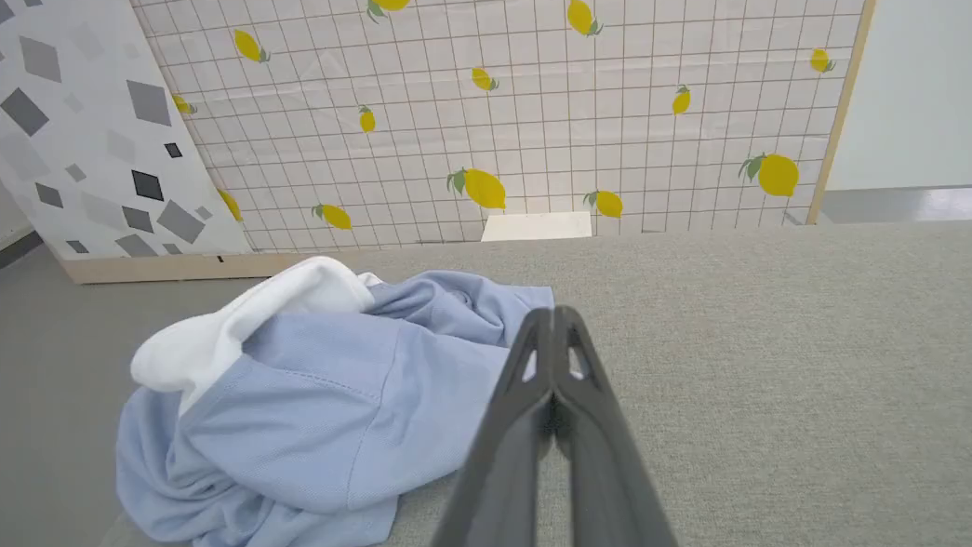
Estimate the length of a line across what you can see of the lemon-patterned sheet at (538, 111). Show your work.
True size ~ 125.8 cm
Edge pixels: (180, 111), (834, 111)
Size in pixels = 834 - 180 = 654 px
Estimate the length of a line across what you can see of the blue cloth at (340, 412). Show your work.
True size ~ 12.0 cm
Edge pixels: (311, 313), (378, 542)
Size in pixels = sqrt((378 - 311)**2 + (542 - 313)**2) = 239 px
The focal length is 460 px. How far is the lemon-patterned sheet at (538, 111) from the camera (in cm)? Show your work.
Distance from the camera = focal length * true size / size in pixels = 460 * 125.8 / 654 = 88.5 cm
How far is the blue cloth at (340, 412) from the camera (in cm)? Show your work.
Distance from the camera = focal length * true size / size in pixels = 460 * 12.0 / 239 = 23.1 cm
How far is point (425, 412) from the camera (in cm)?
24.3
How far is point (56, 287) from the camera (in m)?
1.226
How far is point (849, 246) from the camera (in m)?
0.404
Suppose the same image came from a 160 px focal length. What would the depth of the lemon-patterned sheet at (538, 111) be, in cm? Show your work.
Distance from the camera = focal length * true size / size in pixels = 160 * 125.8 / 654 = 30.8 cm
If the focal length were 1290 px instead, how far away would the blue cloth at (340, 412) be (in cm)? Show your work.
Distance from the camera = focal length * true size / size in pixels = 1290 * 12.0 / 239 = 64.8 cm
